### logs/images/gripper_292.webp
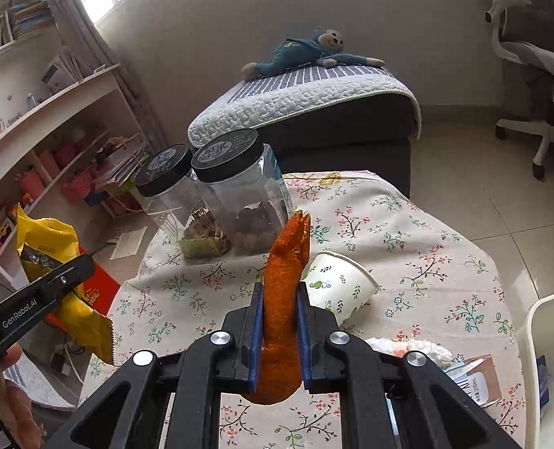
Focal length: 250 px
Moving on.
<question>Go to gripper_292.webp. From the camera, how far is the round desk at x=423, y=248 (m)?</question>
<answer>Close to 0.284 m.</answer>
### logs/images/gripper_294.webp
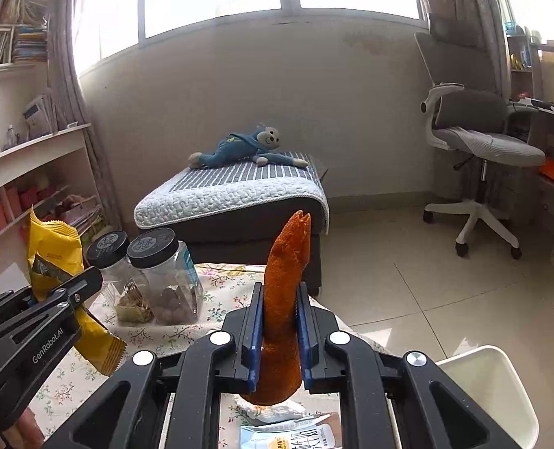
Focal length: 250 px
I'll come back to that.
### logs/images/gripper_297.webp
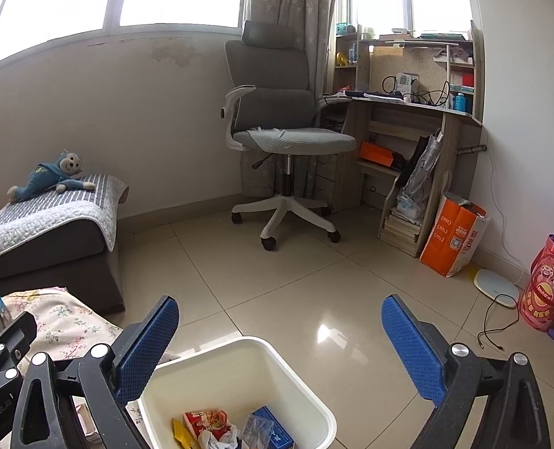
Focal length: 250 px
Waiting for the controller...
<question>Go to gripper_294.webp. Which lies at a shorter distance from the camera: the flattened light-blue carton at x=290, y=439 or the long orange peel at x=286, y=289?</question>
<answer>Pretty sure it's the long orange peel.</answer>
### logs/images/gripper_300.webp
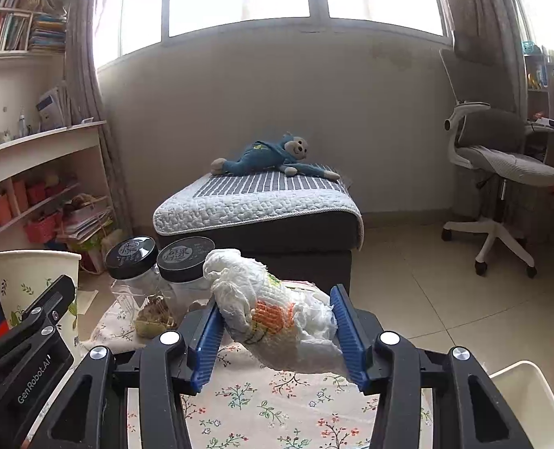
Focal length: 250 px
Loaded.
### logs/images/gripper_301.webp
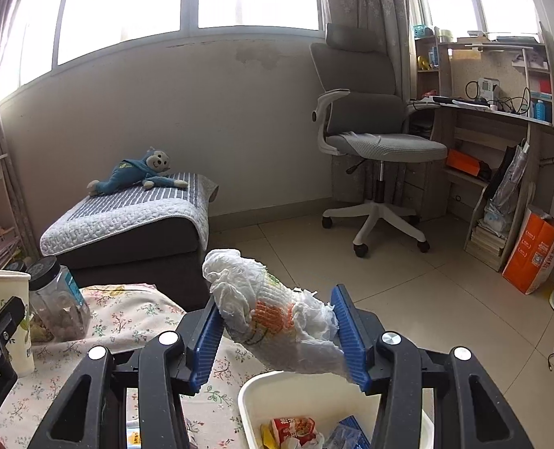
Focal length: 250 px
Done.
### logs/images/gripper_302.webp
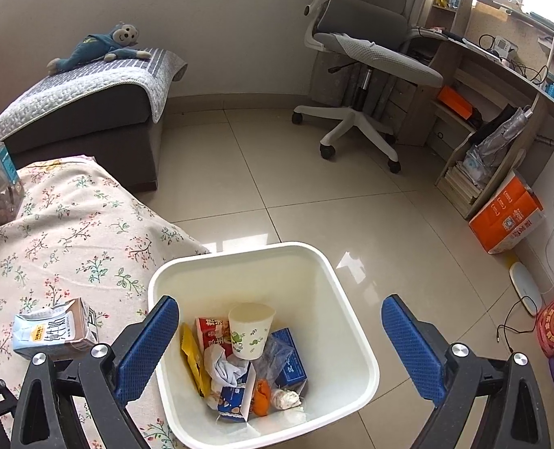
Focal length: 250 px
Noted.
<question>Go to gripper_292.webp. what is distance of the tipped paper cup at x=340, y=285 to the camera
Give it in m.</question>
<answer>About 0.236 m.</answer>
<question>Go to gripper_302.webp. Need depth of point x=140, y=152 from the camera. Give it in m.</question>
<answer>Maybe 0.591 m.</answer>
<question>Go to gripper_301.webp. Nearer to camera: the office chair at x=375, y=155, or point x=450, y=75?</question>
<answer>The office chair at x=375, y=155 is closest.</answer>
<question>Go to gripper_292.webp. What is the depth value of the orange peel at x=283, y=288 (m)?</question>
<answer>Estimated at 0.105 m.</answer>
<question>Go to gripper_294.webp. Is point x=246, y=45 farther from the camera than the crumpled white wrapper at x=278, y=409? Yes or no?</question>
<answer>Yes.</answer>
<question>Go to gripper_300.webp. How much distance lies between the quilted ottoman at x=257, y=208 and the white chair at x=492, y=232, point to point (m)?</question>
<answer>About 1.099 m, straight-line.</answer>
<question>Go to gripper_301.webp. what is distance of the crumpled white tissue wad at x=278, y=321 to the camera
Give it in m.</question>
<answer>Estimated at 0.093 m.</answer>
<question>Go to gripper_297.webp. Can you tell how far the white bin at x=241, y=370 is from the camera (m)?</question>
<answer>0.366 m, roughly.</answer>
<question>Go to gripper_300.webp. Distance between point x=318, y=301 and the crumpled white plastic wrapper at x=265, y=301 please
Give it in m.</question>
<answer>approx 0.025 m</answer>
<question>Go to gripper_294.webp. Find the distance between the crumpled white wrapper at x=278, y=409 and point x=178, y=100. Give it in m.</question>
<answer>Roughly 1.261 m.</answer>
